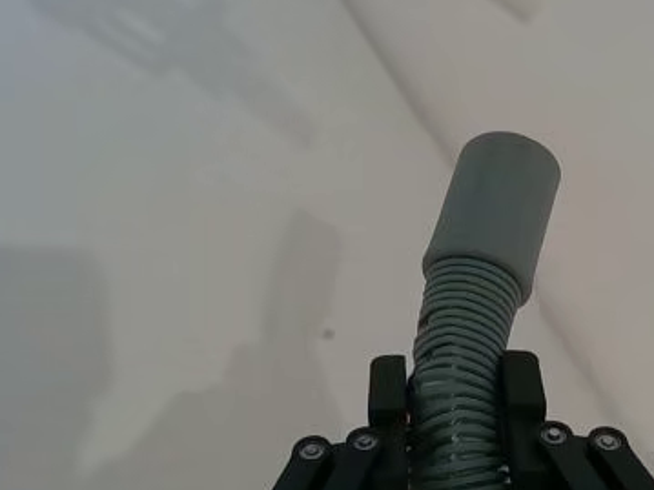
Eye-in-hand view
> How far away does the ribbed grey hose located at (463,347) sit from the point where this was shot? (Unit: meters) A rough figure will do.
0.16 meters
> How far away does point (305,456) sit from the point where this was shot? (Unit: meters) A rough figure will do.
0.14 meters
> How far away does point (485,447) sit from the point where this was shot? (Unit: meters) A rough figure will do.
0.15 meters
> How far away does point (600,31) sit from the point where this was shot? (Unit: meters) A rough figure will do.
0.36 meters
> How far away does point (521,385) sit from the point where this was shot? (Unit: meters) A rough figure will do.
0.15 meters
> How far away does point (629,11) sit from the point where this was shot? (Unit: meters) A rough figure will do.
0.36 meters
